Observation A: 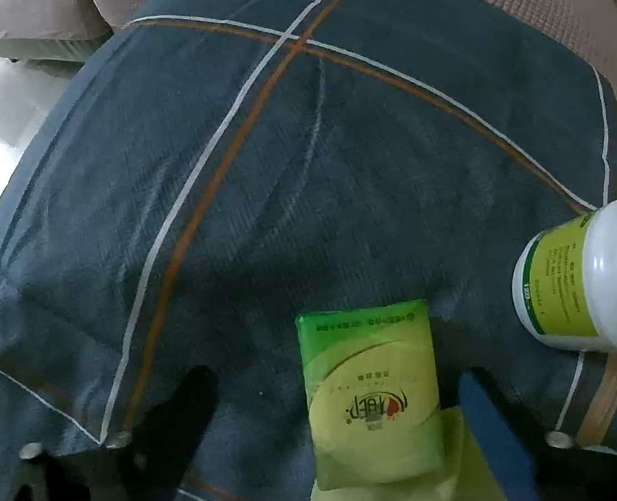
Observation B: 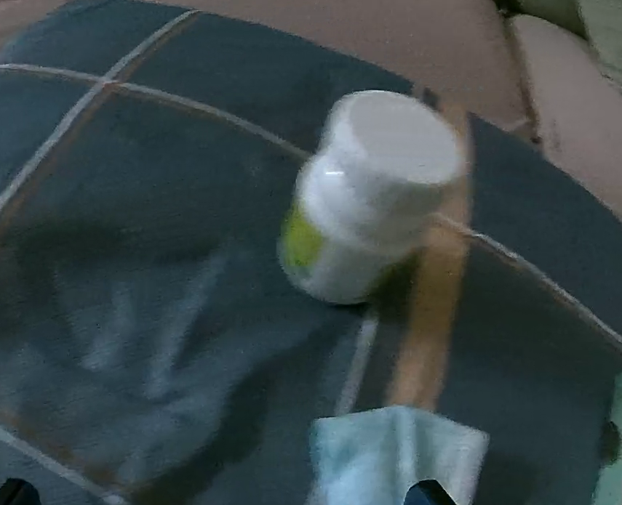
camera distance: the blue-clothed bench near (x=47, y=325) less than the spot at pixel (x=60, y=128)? yes
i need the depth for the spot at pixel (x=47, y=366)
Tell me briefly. Looks like 166 mm.
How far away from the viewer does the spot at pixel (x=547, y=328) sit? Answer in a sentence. The camera is 245 mm from the spot at pixel (x=547, y=328).
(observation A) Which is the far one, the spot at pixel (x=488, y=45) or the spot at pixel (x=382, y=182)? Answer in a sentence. The more distant is the spot at pixel (x=488, y=45).
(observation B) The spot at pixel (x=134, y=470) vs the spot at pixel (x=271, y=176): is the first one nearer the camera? yes
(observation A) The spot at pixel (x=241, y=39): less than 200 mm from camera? yes
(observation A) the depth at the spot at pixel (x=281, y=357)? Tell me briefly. Somewhere near 121 mm.
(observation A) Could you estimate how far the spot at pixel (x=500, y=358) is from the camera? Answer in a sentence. The depth is 122 mm.
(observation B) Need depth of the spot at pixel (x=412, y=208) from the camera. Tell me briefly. About 158 mm.
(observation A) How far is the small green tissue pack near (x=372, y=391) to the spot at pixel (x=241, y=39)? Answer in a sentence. I'd say 169 mm.
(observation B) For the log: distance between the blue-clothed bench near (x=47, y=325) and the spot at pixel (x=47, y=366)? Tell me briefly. 20 mm or so.
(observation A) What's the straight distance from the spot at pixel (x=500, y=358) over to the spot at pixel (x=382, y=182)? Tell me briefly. 89 mm
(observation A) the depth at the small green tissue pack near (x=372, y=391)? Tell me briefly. Approximately 100 mm.
